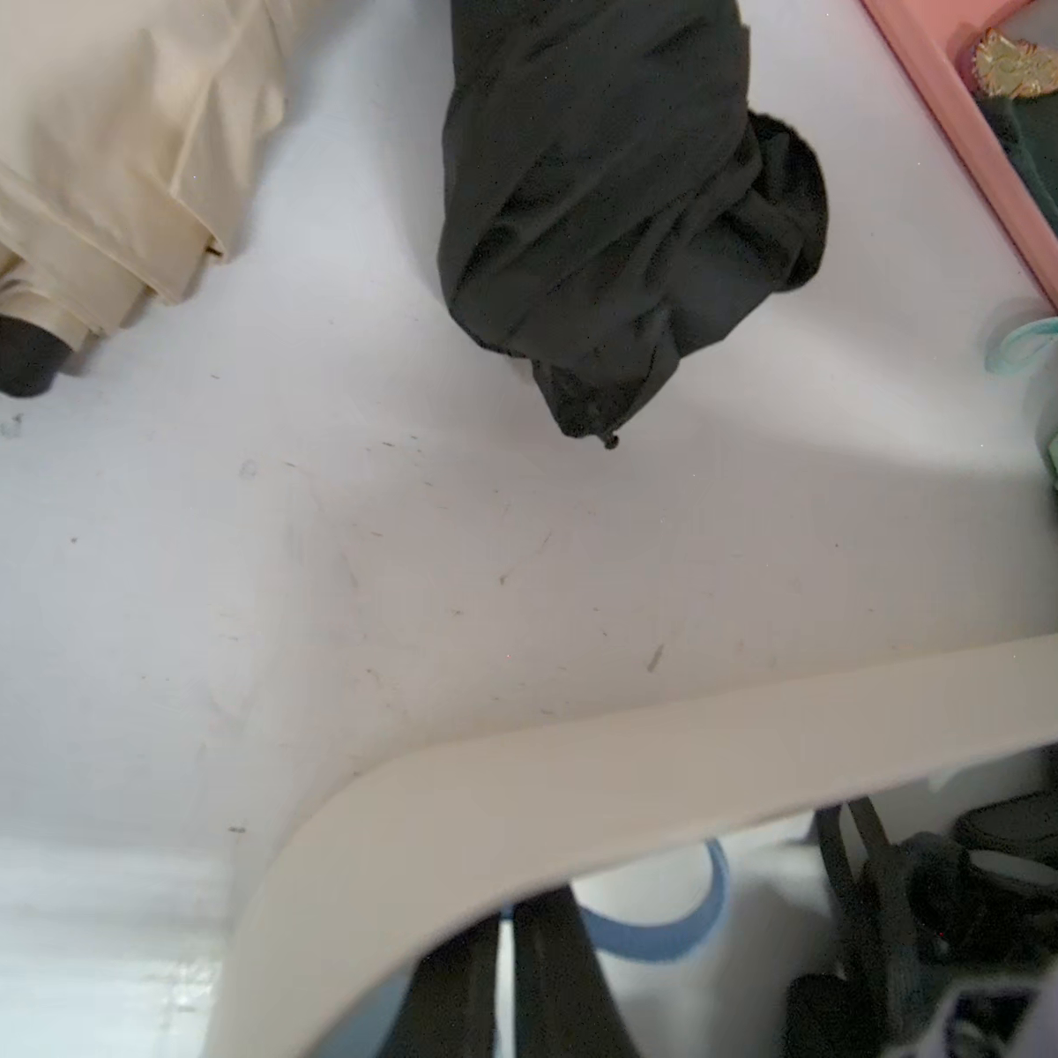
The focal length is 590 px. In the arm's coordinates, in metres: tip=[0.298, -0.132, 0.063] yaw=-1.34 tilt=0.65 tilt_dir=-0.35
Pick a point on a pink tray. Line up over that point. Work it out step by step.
Pink tray: at (933, 41)
Where the gripper would land: (424, 754)
Offset right in the picture: about 0.183 m
Offset up in the picture: about 0.217 m
Picture right, in the arm's axes = (cos(yaw), sin(yaw)) = (cos(-1.34), sin(-1.34)) = (0.229, -0.973)
Picture up, in the arm's axes = (-sin(yaw), cos(yaw)) = (0.973, 0.229)
Move = offset right * picture right + offset up * picture up = 0.183 * (0.229, -0.973) + 0.217 * (0.973, 0.229) = (0.253, -0.128) m
New position = tip + move = (0.298, -0.132) + (0.253, -0.128) = (0.551, -0.260) m
Length of the move = sqrt(0.253^2 + (-0.128)^2) = 0.284 m
Already lined up (within 0.02 m)? 0.284 >= 0.02, so no
